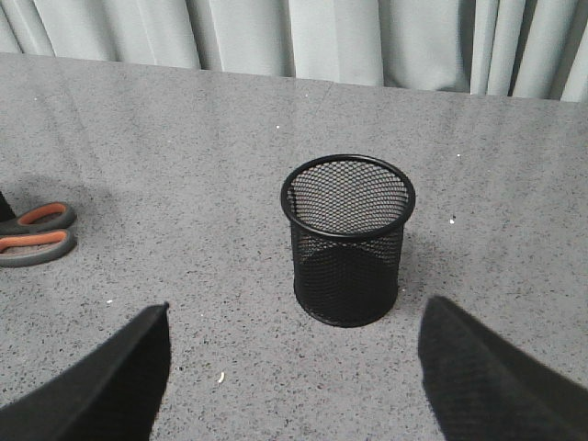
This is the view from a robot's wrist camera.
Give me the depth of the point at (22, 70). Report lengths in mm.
around 735 millimeters
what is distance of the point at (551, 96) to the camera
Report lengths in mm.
around 617 millimeters
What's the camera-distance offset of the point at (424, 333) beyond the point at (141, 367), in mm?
around 21 millimeters
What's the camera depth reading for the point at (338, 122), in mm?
around 562 millimeters
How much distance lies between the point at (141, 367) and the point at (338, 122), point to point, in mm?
around 498 millimeters
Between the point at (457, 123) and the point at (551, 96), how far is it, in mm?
around 177 millimeters
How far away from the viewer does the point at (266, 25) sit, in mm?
around 638 millimeters
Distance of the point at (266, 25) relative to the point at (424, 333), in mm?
around 605 millimeters
